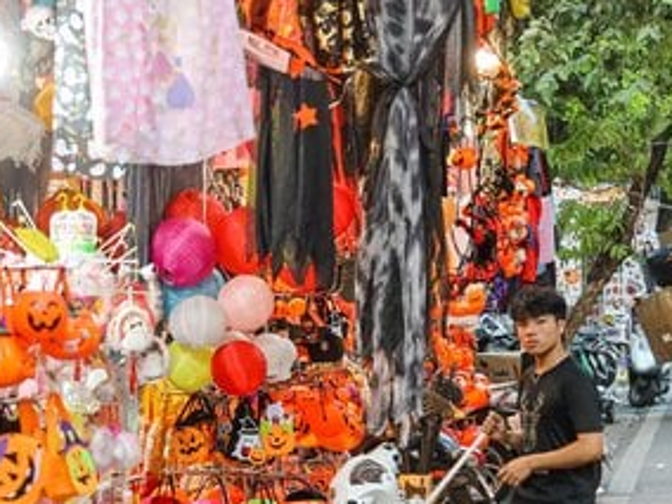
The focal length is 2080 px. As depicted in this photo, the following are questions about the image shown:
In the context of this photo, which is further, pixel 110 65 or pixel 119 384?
pixel 119 384

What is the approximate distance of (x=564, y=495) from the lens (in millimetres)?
9154

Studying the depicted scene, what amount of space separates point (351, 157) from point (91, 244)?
75.3 inches

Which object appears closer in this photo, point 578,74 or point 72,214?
point 72,214

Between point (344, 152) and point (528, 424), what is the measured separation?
5.20 ft

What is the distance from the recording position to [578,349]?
976 inches

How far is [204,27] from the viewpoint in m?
7.62

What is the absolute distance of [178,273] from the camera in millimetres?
8486

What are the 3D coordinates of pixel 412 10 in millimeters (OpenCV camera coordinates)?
(348, -1091, 9461)

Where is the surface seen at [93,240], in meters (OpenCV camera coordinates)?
(-0.97, -0.05, 8.31)

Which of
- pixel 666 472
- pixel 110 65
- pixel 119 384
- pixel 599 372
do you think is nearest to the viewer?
pixel 110 65

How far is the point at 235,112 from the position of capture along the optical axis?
7605 millimetres

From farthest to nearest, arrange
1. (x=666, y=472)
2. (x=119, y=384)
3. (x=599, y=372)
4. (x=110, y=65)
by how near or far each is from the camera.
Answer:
(x=599, y=372) → (x=666, y=472) → (x=119, y=384) → (x=110, y=65)

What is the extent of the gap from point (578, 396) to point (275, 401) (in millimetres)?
1535

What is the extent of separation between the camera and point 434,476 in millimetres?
12215

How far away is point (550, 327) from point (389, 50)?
1.47 metres

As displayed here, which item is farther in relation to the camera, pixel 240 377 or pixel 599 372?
pixel 599 372

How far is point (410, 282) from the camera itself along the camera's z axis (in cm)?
980

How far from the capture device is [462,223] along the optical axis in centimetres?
1561

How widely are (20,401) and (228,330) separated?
7.89 ft

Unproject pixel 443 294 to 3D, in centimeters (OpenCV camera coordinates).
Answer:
(57, 23, 1109)

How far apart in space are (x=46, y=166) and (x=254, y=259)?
1.22 m

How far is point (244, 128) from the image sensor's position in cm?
762
